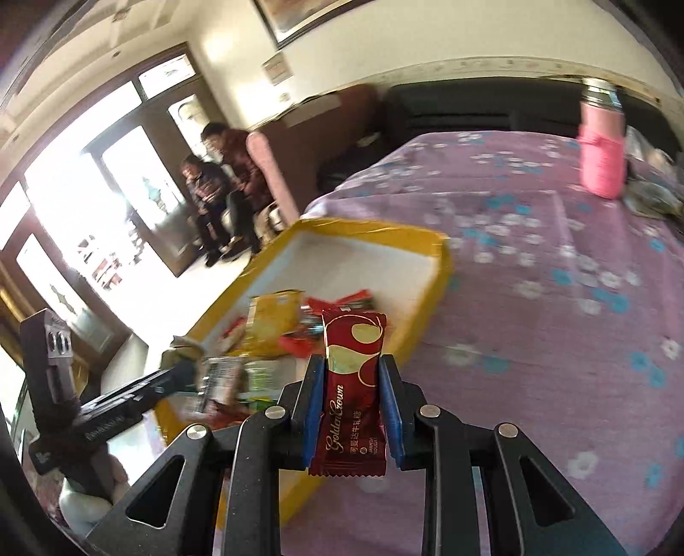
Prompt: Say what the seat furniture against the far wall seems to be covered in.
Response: Dark leather or imitation leather

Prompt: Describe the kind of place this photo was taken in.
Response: An indoor room with glass doors

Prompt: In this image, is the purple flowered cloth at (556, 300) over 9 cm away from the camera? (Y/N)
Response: Y

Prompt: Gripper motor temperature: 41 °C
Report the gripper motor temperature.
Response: The gripper motor temperature is 41 °C.

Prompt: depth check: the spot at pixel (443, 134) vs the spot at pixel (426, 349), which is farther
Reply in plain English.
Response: The spot at pixel (443, 134) is deeper.

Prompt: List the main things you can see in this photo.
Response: There is a red wrapped bar in a black gripper, a yellow-edged box of snacks, a flowered cloth, a pink bottle, a dark sofa, glass doors and two seated people.

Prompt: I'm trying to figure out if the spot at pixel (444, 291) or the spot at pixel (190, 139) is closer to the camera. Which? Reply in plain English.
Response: Pretty sure it's the spot at pixel (444, 291).

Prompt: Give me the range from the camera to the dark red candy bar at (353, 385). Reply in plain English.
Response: That's 11.1 cm.

